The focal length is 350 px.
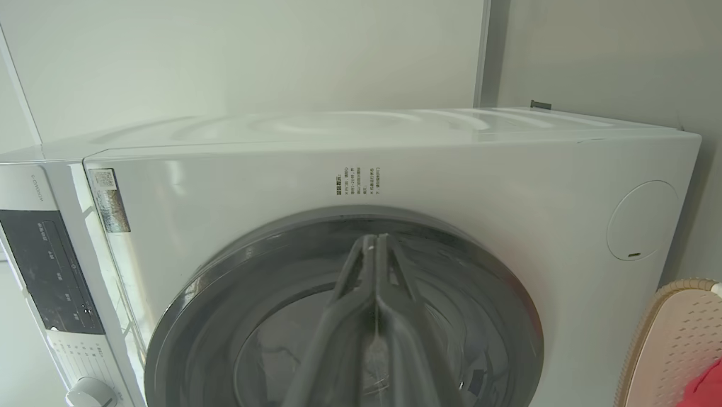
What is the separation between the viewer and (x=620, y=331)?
18.26 inches

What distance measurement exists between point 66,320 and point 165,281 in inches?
7.64

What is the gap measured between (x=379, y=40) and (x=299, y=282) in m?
0.735

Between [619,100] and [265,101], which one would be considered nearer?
[619,100]

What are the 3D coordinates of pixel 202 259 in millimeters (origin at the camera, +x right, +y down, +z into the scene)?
(-172, 62, 393)

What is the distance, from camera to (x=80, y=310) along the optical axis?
45.8 cm

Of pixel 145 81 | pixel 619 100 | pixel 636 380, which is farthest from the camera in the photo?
pixel 145 81

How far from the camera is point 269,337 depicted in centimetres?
43.2

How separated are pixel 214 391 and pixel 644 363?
1.706ft

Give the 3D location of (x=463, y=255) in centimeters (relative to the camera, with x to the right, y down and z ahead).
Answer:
(11.4, 5.7, 38.1)

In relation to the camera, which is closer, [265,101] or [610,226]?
[610,226]

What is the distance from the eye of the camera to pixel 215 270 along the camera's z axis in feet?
1.245

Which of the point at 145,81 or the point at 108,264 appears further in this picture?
the point at 145,81

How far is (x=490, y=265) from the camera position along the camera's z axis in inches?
15.16

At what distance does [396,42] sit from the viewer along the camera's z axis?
36.50 inches

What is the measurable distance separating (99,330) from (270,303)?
25.0cm

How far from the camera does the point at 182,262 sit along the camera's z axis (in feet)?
1.289

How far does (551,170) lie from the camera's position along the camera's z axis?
391mm

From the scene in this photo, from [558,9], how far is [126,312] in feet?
3.077

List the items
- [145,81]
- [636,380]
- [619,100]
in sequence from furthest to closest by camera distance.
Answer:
[145,81], [619,100], [636,380]

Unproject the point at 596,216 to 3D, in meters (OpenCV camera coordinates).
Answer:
(0.290, 0.015, 0.409)

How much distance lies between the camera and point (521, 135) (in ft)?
1.346

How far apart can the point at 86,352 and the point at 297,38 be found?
2.544 feet
